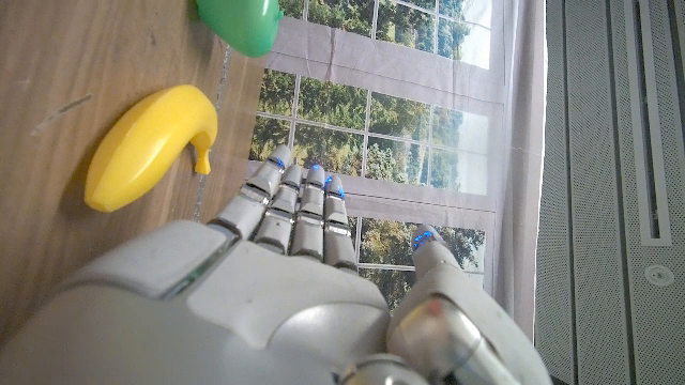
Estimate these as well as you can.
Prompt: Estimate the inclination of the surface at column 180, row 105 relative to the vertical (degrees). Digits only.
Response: 49

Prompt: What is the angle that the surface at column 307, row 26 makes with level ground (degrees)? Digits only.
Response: 88

